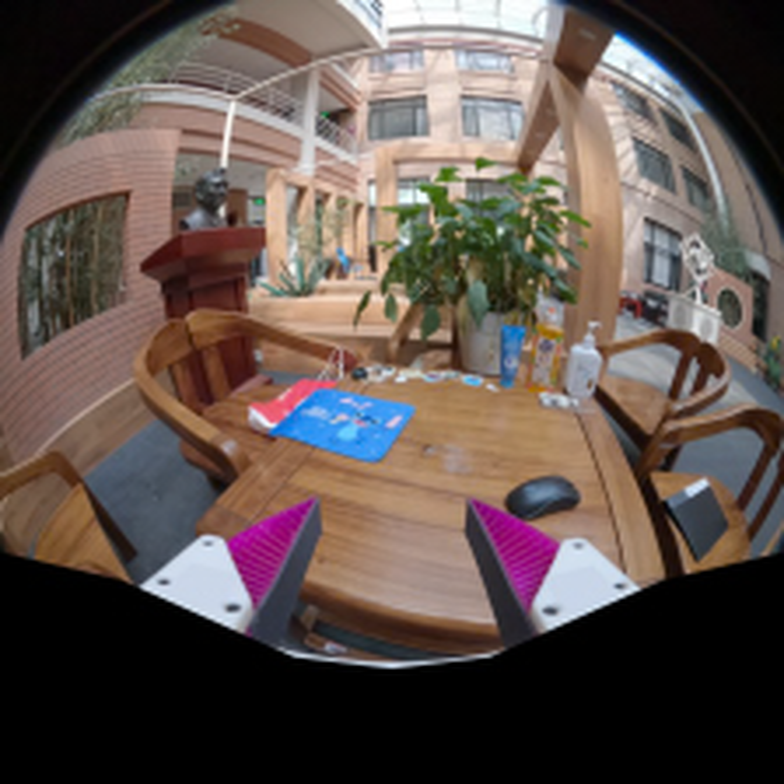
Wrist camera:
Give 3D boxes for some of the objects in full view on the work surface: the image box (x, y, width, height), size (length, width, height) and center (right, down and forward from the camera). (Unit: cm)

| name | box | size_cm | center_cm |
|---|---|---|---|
| black computer mouse | [504, 476, 77, 46] | [11.8, 5.0, 3.8] | [22.2, 15.4, 38.9] |

